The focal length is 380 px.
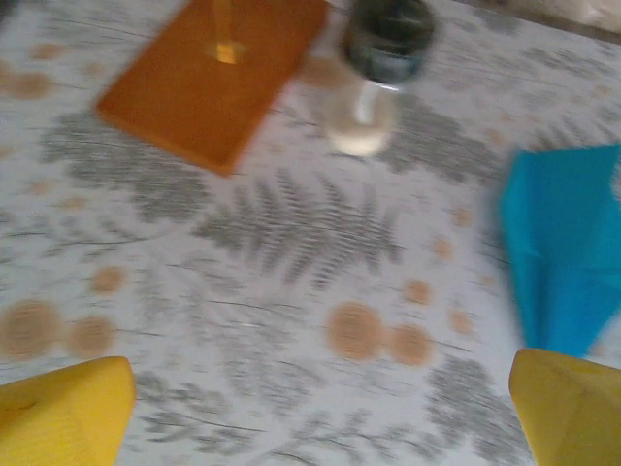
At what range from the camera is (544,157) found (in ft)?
1.057

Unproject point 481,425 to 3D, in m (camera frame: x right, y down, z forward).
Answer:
(0.114, 0.130, 0.254)

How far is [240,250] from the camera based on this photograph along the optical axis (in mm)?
281

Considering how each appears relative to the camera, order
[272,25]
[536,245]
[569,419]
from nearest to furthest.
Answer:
[569,419] < [536,245] < [272,25]

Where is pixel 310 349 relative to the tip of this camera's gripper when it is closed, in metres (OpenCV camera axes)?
(-0.004, 0.046, 0.166)

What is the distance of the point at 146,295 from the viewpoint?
26.1 cm

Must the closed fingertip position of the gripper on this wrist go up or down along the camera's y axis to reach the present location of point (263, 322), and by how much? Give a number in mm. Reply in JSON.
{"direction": "down", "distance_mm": 28}

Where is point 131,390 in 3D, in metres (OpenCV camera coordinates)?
(-0.046, 0.040, 0.095)

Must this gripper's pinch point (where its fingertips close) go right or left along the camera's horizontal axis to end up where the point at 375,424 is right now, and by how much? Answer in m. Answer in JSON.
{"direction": "right", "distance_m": 0.039}

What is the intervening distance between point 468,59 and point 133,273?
0.373m

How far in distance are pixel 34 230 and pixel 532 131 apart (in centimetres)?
43.1

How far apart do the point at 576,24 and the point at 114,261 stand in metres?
0.539

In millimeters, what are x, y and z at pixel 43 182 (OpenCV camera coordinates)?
(-206, -39, 284)

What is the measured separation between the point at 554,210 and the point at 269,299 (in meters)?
0.231

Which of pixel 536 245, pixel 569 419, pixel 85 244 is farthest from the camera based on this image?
pixel 536 245

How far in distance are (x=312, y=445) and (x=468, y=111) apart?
31.6 cm

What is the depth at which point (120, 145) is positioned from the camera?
0.995 ft

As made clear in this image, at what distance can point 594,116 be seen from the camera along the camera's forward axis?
1.234 ft

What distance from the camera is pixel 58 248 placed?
267 millimetres

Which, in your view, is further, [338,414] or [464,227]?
[464,227]

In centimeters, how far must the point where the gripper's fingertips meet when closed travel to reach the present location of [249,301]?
18.1

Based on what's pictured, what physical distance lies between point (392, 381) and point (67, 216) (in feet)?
0.861

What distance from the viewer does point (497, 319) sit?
284mm

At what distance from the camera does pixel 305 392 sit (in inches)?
9.82

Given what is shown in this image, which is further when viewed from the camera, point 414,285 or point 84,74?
point 84,74

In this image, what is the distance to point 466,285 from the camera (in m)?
0.291

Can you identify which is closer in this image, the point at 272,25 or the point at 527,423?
the point at 527,423
